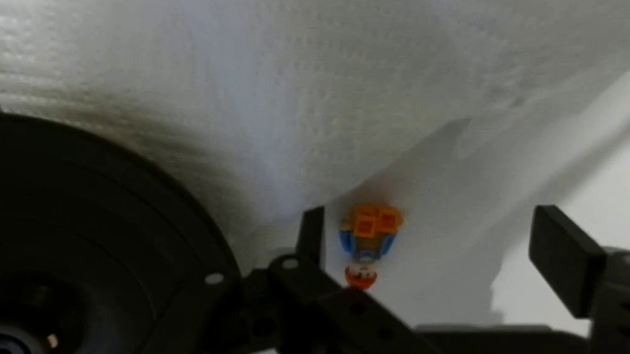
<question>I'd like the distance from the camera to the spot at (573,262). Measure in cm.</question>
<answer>12.9 cm</answer>
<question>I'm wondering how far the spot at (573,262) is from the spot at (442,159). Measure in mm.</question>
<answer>55 mm</answer>
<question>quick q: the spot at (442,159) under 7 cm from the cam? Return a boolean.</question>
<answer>false</answer>
